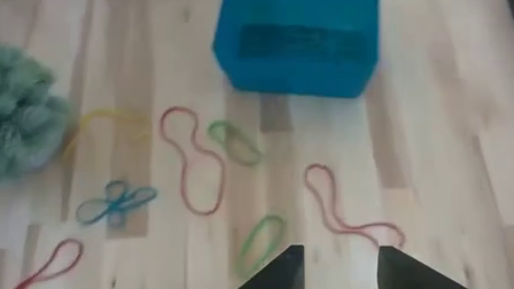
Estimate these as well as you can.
Input: Measure how far the teal bin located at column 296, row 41 is from the gripper's fingertips. In centimetres, please.
Output: 44.0 cm.
Input: Measure how far the green spiky ball is from the gripper's fingertips. In centimetres, please.
Output: 38.0 cm.
